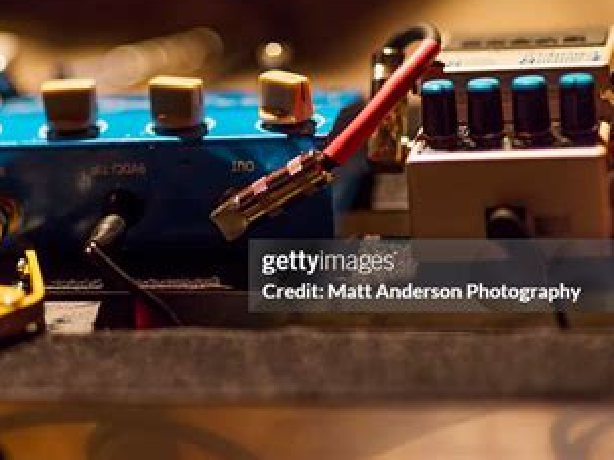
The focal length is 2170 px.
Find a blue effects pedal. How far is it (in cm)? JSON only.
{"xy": [131, 167], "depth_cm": 72.2}
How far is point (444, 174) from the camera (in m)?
0.67
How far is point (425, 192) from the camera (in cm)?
67.3
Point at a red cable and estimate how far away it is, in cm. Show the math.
Pixel: (383, 102)
Edges: (332, 159), (438, 41)
Size in pixels = sqrt((438 - 332)^2 + (159 - 41)^2) = 159 px
Physical size: about 5.0 cm
Depth = focal length * physical size / size in pixels = 2170 * 5.0 / 159 = 68.2 cm
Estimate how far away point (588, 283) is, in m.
0.67
